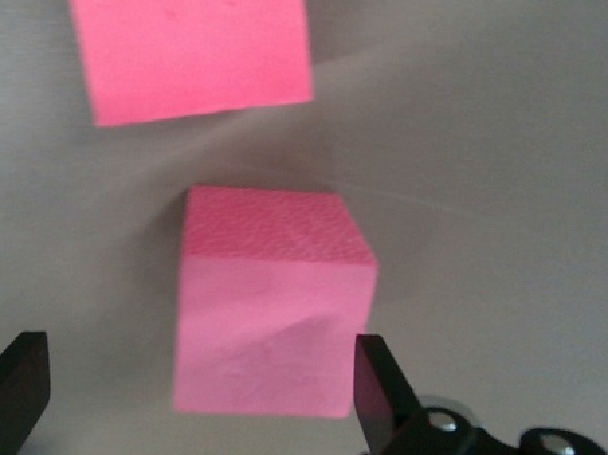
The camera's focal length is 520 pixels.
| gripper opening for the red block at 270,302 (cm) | 5.9 |
